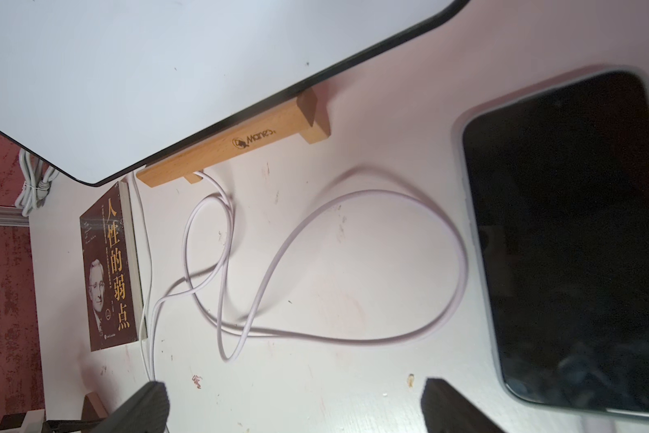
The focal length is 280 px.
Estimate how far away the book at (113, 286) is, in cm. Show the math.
Actual size ≈ 20.4 cm
Edge pixels: (105, 193), (118, 344)
Size in the image = √((118 - 105)² + (344 - 193)²) = 152 px
Depth = focal length × actual size / size in the image = 280 × 20.4 / 152 = 37.6 cm
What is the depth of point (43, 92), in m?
0.224
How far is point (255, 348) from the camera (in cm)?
25.8
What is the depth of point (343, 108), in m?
0.212
